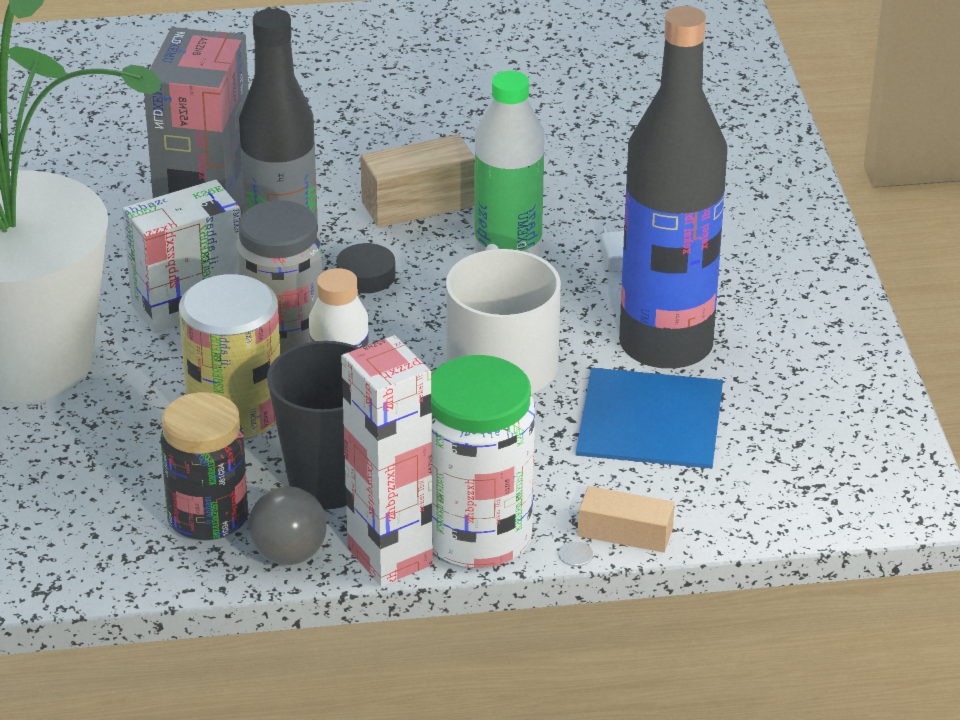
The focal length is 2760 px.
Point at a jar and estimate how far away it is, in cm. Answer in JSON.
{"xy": [481, 461], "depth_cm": 193.7}
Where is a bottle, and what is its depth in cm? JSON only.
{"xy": [276, 121], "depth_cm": 219.4}
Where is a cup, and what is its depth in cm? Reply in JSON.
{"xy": [312, 418], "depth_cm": 198.9}
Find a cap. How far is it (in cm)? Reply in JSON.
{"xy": [368, 266], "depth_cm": 227.0}
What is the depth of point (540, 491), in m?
2.074
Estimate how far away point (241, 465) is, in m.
2.003
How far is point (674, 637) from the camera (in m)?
2.943
